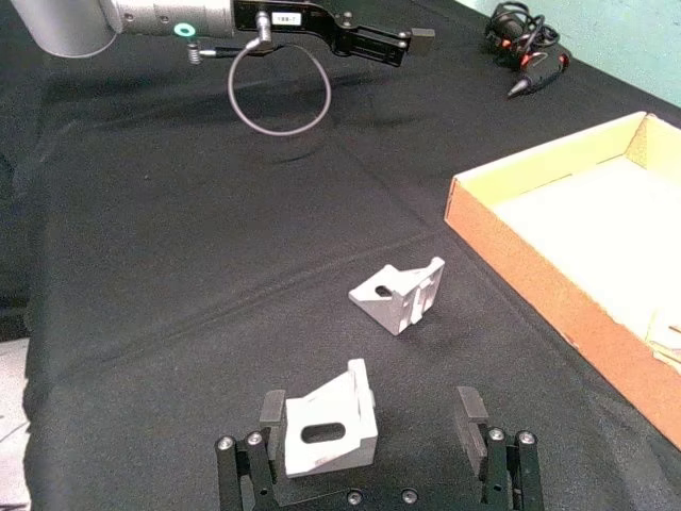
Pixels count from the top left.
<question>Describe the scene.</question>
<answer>Two silver-grey metal brackets lie on a black cloth, the nearer one between the jaws of a black gripper. An open cardboard box sits on the right, and another robot arm with a gripper reaches in at the top left. A coiled black cable with some red parts lies near the pale green wall at the back.</answer>
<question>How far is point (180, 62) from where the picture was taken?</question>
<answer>0.494 meters</answer>
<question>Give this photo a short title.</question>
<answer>Metal brackets on a workbench</answer>
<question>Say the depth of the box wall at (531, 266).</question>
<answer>0.247 meters</answer>
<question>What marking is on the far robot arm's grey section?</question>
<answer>It has a green ring with a pale centre.</answer>
